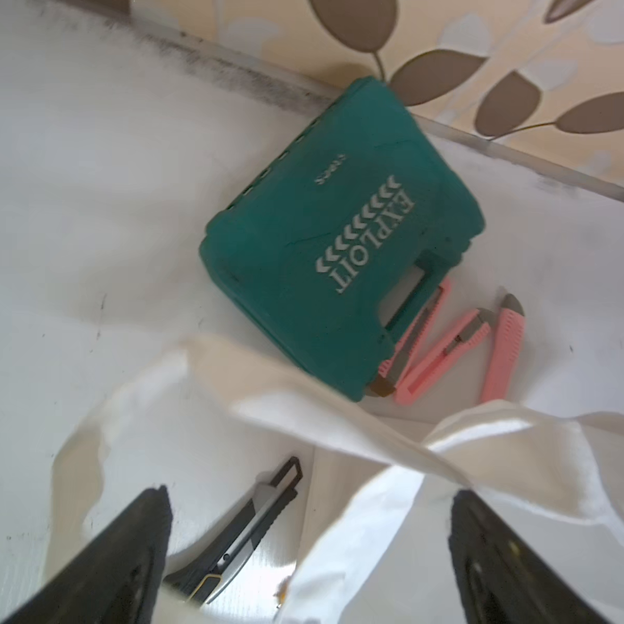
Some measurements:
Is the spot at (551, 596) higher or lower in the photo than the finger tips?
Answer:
In the photo, the spot at (551, 596) appears lower than the finger tips.
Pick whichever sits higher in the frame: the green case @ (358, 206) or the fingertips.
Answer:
In the frame, the green case @ (358, 206) appears higher than the fingertips.
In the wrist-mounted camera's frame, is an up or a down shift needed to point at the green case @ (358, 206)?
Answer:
Looks like up.
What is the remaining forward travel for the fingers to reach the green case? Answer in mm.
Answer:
262 mm ahead.
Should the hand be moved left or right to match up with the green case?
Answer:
I'm going with right.
